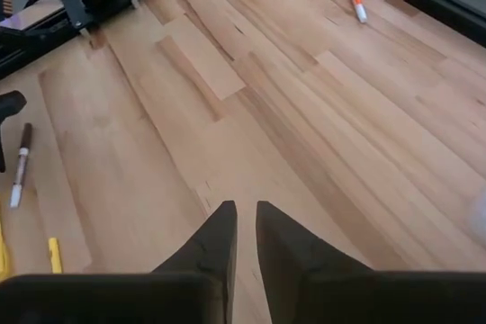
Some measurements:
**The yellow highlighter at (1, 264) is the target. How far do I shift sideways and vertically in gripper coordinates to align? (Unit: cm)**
The alignment correction needed for the yellow highlighter at (1, 264) in the gripper frame is 27.3 cm left and 17.9 cm down.

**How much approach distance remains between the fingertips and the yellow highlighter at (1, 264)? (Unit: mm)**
Along where the gripper points, the separation between its tips and the yellow highlighter at (1, 264) is 186 mm.

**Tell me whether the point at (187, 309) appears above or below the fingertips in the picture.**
The point at (187, 309) appears below the fingertips in the picture.

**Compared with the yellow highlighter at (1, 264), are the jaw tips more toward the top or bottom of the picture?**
The jaw tips are closer to the top edge than the yellow highlighter at (1, 264).

